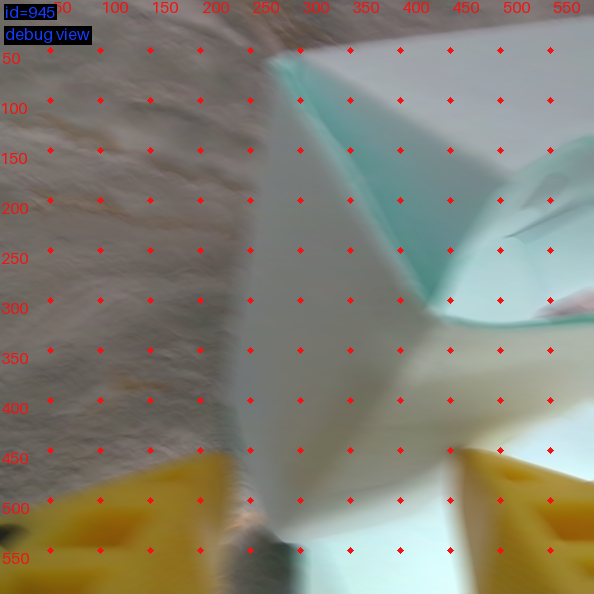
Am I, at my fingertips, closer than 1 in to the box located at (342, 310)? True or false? False
